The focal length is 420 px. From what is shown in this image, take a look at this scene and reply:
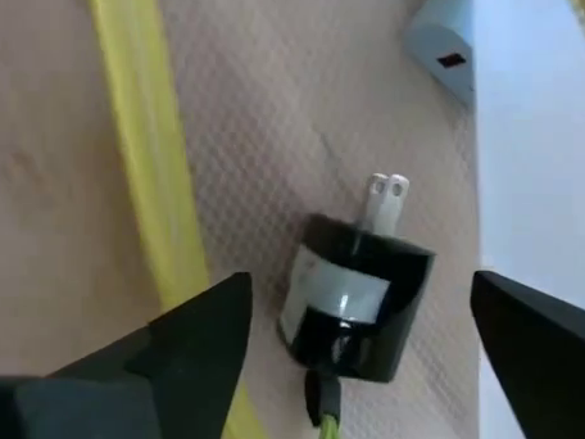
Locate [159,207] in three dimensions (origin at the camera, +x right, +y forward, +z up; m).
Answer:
(-0.037, 0.120, 0.003)

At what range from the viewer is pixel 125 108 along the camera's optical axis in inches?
4.50

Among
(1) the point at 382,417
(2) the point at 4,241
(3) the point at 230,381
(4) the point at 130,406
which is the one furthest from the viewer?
(1) the point at 382,417

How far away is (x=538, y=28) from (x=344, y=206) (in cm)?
9.1

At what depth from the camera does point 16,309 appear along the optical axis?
4.64 inches

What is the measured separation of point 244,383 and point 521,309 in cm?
8.9

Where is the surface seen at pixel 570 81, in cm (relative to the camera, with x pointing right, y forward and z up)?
(10.0, 14.1, 5.0)

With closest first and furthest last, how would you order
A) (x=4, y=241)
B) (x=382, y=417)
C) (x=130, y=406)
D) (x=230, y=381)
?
(x=130, y=406), (x=230, y=381), (x=4, y=241), (x=382, y=417)

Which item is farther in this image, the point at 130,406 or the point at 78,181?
the point at 78,181

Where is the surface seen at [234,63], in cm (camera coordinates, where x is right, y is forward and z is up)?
(-1.6, 11.9, 4.4)

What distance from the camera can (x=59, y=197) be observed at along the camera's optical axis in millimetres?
116

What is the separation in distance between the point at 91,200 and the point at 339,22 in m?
0.087

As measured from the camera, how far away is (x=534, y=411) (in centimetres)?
7.7

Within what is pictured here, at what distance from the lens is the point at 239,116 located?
12.2 centimetres

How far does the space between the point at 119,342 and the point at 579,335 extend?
76 mm

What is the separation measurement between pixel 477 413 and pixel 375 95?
130mm

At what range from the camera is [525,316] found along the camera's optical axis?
0.258 ft

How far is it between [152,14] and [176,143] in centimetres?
3.4

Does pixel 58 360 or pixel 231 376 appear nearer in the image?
pixel 231 376

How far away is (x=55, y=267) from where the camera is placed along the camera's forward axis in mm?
118

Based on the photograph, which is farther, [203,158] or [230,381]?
[203,158]

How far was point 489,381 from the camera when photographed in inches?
6.13

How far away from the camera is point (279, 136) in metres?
0.125
